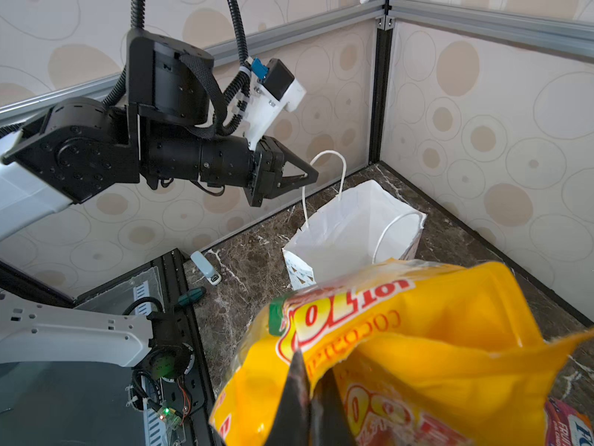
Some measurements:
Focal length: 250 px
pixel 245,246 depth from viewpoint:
73.6 cm
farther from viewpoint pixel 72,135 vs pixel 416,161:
pixel 416,161
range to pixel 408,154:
77.6 cm
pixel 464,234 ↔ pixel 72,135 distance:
77.0 cm
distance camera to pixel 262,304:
61.6 cm
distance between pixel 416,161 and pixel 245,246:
58.0 cm
